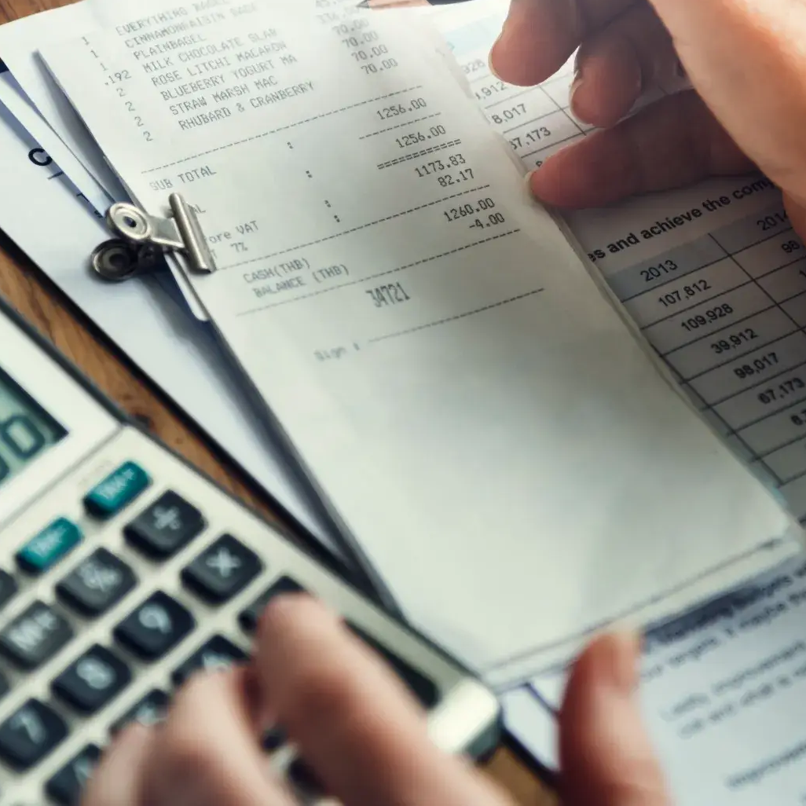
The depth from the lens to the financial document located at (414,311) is 436 millimetres.
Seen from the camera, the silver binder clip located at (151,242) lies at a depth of 438 millimetres.
